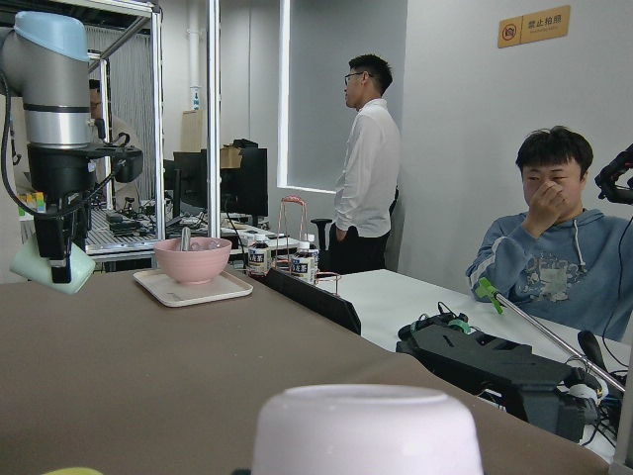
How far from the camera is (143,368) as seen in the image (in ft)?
2.32

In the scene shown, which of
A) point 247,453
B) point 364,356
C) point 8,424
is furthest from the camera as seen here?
point 364,356

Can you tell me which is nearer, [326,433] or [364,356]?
[326,433]

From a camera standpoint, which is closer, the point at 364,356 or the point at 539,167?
the point at 364,356

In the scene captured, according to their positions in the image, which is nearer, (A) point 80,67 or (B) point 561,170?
(A) point 80,67

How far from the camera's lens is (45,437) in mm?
528

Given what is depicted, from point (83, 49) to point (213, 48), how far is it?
0.96 meters

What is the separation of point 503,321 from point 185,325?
0.86 metres

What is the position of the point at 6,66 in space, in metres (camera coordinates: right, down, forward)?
(-0.343, -0.187, 0.502)

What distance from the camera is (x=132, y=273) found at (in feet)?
4.14

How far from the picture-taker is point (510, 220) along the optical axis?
4.838 feet

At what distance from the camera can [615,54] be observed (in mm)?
2217

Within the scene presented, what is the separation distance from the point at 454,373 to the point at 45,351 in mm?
667

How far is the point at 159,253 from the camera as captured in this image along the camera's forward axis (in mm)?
1133

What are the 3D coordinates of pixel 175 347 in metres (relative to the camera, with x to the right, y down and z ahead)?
(-0.244, 0.192, 0.786)

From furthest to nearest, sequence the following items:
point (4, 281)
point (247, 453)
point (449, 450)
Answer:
point (4, 281) → point (247, 453) → point (449, 450)

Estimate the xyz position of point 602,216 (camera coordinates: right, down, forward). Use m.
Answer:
(0.805, -0.056, 1.290)

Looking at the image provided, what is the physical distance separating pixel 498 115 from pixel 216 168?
2004mm

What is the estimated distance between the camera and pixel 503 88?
2702 mm

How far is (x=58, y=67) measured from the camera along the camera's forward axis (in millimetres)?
508

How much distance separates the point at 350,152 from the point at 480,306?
1.04m

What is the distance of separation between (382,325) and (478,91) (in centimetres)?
214.9

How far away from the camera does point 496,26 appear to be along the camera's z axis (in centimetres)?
270.0
